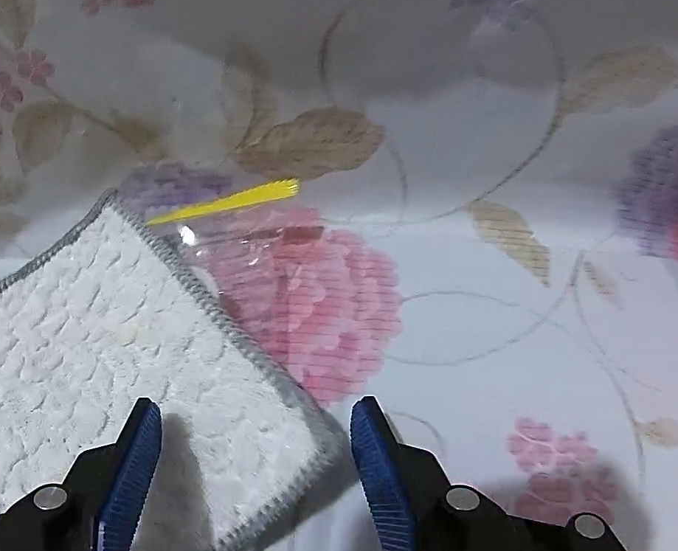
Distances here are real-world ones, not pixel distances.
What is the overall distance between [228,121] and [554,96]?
130mm

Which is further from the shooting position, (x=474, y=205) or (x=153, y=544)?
(x=474, y=205)

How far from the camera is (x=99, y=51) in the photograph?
0.469 feet

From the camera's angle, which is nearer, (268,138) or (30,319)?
(30,319)

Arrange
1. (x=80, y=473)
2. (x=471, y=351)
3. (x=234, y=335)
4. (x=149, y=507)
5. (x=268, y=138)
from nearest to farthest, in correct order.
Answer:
(x=80, y=473) → (x=149, y=507) → (x=234, y=335) → (x=471, y=351) → (x=268, y=138)

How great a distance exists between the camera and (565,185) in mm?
179

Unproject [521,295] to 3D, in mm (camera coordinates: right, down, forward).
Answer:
(69, 7, 163)

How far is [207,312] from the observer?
129 mm

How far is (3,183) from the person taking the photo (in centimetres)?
18.1

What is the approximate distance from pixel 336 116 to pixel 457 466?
13.2cm

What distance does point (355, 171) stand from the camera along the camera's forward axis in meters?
0.187

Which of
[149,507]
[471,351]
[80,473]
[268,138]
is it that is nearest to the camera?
[80,473]

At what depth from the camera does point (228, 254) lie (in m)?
0.179

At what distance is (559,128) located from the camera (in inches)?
6.34

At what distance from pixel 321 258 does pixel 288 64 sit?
75 mm

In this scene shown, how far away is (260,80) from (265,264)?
0.235 ft

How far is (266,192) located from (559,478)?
0.155m

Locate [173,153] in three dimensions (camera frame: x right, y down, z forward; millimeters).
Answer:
(-70, -54, 183)

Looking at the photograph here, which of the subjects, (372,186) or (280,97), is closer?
(280,97)

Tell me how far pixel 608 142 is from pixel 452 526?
0.160 m

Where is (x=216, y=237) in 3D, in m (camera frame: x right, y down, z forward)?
(-0.051, -0.016, 0.185)

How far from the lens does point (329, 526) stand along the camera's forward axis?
0.108 meters

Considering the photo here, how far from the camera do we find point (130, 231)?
0.150 meters
